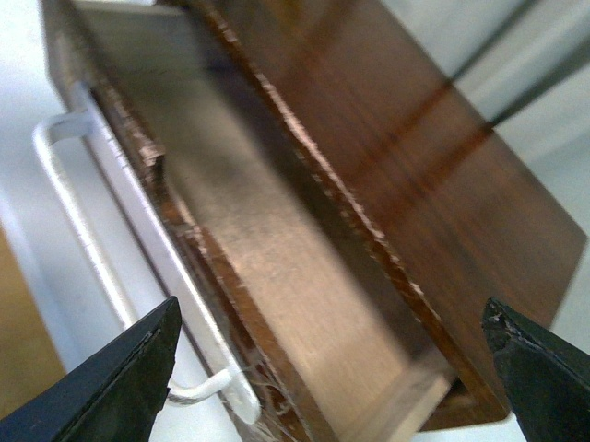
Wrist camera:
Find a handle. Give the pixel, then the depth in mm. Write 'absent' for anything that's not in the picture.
x=84, y=239, 175 mm
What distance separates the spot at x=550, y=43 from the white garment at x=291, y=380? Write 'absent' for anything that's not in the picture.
absent
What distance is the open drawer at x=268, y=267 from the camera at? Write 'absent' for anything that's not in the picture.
258 mm.
